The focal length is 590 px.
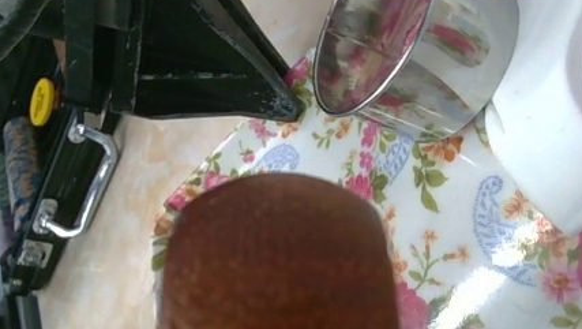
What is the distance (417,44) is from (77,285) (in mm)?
417

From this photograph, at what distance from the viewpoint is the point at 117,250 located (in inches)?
17.74

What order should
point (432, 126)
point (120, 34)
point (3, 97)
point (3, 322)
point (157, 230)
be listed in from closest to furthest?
point (432, 126) → point (120, 34) → point (157, 230) → point (3, 322) → point (3, 97)

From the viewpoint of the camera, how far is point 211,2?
24.1cm

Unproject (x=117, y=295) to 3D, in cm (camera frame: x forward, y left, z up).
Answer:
(43.2, 12.7, -9.7)

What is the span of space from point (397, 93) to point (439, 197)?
0.047 meters

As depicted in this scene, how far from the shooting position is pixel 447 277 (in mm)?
200

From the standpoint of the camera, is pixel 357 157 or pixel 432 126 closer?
pixel 432 126

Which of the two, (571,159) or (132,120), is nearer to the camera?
(571,159)

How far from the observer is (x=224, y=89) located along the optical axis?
272 millimetres

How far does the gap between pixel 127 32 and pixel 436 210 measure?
0.442 feet

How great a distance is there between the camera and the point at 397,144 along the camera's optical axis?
9.30 inches

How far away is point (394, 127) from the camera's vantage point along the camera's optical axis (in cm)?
20.8

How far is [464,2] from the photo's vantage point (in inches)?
7.18

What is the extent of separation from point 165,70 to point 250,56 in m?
0.037

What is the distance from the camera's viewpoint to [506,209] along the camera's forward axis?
0.188 metres

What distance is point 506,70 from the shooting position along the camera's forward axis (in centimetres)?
19.3

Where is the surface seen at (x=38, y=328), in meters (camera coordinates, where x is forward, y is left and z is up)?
(0.561, 0.242, -0.157)

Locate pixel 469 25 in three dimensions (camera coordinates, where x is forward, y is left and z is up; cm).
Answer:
(18.4, -5.5, 4.3)

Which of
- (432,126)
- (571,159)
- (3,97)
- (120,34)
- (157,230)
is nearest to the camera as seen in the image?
(571,159)

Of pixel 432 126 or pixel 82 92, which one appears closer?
pixel 432 126

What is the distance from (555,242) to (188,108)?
16.9 cm

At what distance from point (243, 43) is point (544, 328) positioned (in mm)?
164
